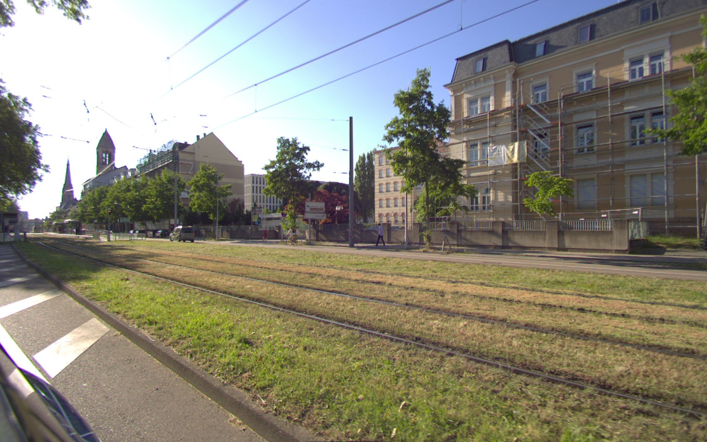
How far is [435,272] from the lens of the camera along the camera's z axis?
11034 mm

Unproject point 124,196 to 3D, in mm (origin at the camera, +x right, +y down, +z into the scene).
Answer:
(-46056, -4588, 75646)

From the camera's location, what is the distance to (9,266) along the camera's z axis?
13.8 m

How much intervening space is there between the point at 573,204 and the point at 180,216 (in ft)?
198

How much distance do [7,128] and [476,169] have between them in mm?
48761

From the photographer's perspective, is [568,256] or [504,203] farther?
[504,203]

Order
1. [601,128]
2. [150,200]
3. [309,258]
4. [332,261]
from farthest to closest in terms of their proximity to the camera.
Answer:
[150,200] > [601,128] > [309,258] > [332,261]

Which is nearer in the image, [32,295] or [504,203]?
[32,295]

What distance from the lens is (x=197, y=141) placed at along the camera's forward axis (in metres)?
79.8

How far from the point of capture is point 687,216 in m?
24.5

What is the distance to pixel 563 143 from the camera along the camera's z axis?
30.1 m

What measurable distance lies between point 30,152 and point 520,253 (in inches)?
2540

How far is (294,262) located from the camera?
1485 cm

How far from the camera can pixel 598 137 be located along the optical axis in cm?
2826

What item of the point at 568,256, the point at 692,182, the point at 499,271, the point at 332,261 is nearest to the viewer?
the point at 499,271

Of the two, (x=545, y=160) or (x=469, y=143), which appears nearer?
(x=545, y=160)

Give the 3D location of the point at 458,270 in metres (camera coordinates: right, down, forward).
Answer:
(3.41, 1.54, 11.38)

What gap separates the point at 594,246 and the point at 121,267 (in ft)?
75.9

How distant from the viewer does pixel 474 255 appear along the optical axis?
21.5 metres

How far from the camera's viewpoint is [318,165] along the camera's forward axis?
35868mm

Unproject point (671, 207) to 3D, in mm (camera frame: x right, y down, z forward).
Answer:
(22025, -828, 25049)

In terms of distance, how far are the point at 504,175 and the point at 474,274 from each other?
2518 cm

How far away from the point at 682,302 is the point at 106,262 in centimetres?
1734
